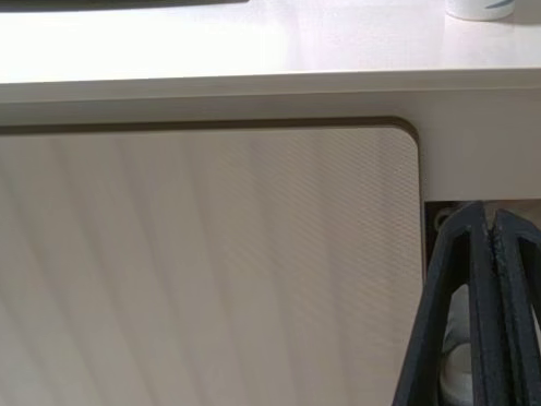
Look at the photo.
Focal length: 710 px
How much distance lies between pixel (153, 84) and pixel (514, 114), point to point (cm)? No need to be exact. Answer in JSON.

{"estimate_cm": 24}

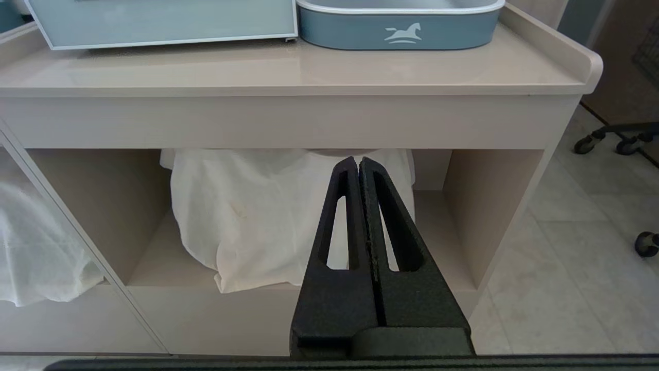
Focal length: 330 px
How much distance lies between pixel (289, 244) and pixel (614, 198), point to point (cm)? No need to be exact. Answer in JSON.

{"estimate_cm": 162}

